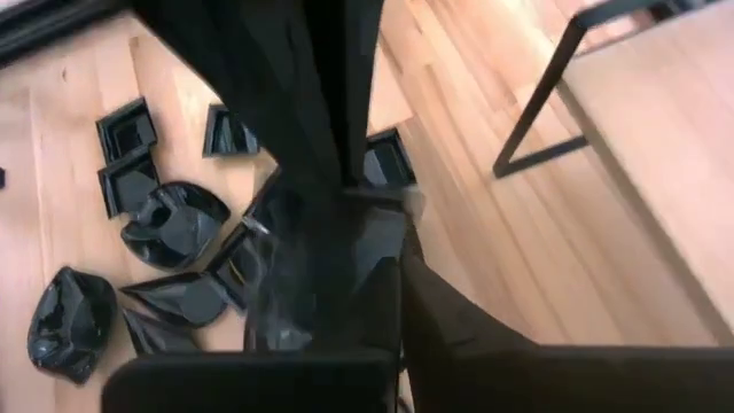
### For this image, determine the depth of the point at 67,23.
(A) 471 mm (B) 109 mm (C) 227 mm
(A) 471 mm

### Depth reading at the point at 493,110?
(A) 649 mm (B) 109 mm (C) 359 mm (D) 198 mm
(C) 359 mm

### The point at 93,322 is how far from the point at 149,194?
(A) 184 mm (B) 85 mm (C) 269 mm (D) 125 mm
(D) 125 mm

